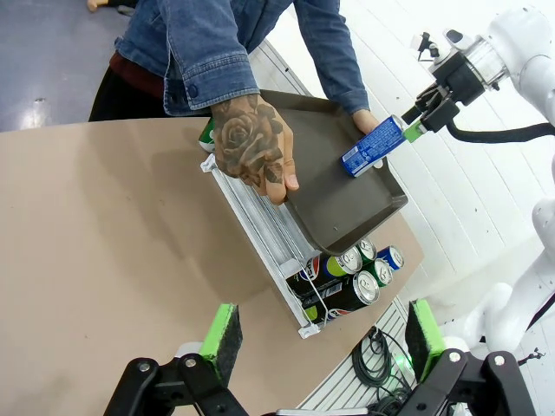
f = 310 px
camera-to-tray @ x=334, y=186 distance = 52.0 centimetres.
Euclidean the spot at x=417, y=122–the tray @ x=334, y=186 = 17.6 centimetres.
the spot at x=462, y=271 camera distance = 178.1 centimetres.
the spot at x=352, y=243 camera depth = 43.9 centimetres.
spatial distance the spot at x=429, y=358 to the spot at x=352, y=243 = 35.0 centimetres.
depth at the spot at x=429, y=358 = 9.3 centimetres.
estimated depth of the spot at x=417, y=122 = 45.5 centimetres.
the spot at x=78, y=294 distance from viewpoint = 34.2 centimetres.
